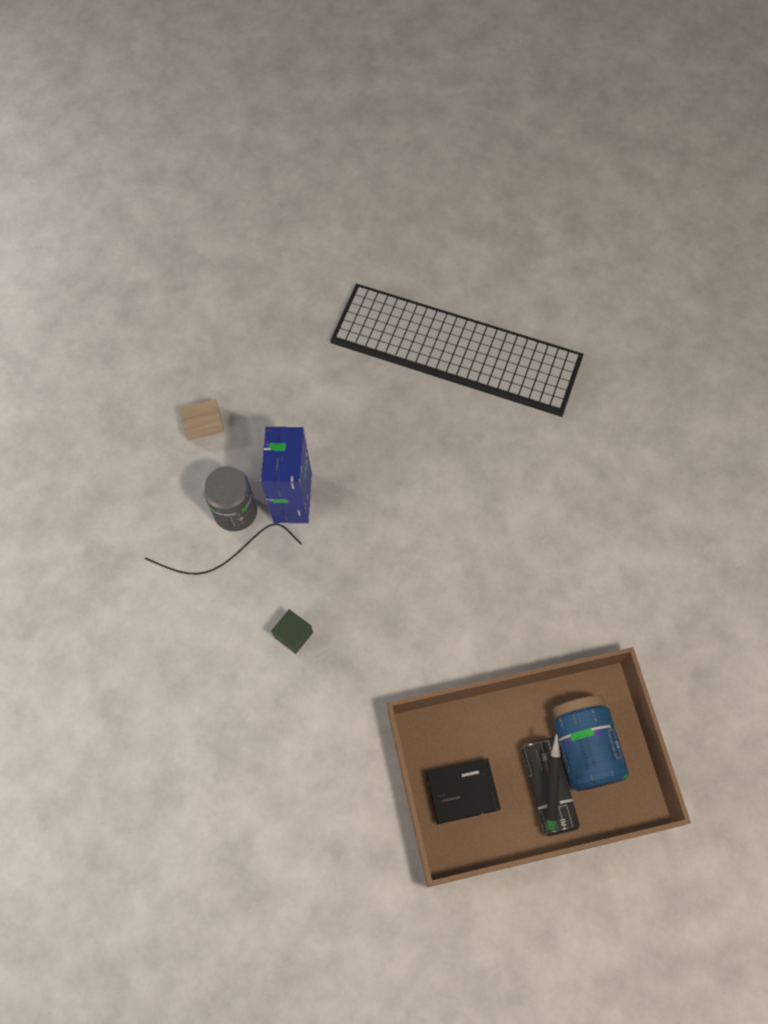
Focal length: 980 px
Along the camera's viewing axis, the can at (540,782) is 1.4 m out.
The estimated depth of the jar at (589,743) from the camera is 1.4 m.
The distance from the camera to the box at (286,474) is 1.5 m.
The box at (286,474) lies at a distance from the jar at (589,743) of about 0.6 m.
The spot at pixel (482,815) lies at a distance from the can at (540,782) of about 0.1 m.
